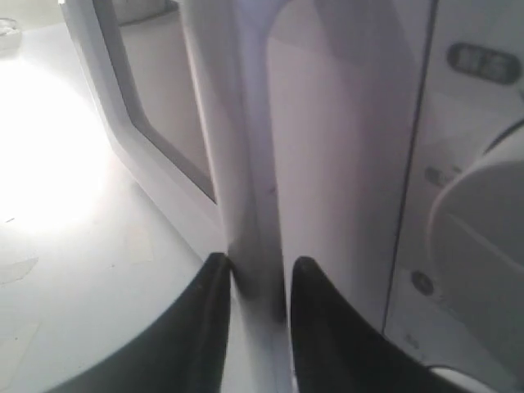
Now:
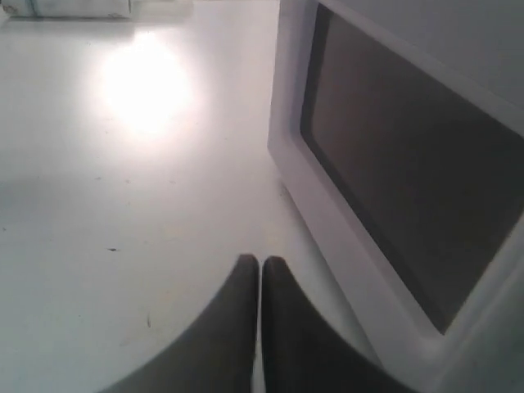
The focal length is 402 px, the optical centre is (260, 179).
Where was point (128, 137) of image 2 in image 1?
out of view
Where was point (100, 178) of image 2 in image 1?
out of view
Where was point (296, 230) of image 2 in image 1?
[161, 224]
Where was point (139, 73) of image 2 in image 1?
out of view
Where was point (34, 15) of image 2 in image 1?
out of view
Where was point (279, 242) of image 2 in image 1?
[143, 242]
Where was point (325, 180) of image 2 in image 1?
[164, 161]
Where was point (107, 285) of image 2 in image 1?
out of view
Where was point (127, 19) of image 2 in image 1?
out of view
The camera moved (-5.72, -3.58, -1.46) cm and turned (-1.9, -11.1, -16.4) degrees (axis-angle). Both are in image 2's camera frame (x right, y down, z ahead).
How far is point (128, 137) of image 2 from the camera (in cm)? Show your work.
Match in image 1: out of view, so can't triangulate
Estimated depth: about 48.0 cm
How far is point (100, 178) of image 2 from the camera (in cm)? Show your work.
Match in image 1: out of view, so can't triangulate
Estimated depth: about 41.6 cm
